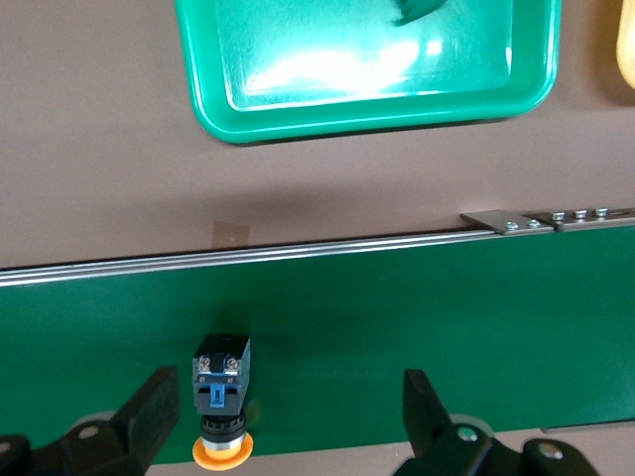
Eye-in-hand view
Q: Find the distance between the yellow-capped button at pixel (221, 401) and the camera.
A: About 22.4 cm
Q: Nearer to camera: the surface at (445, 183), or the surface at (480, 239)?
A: The surface at (480, 239)
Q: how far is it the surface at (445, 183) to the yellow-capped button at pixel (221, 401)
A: About 22.4 cm
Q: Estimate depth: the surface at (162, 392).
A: About 13.5 cm
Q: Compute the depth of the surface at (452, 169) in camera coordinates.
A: About 30.1 cm
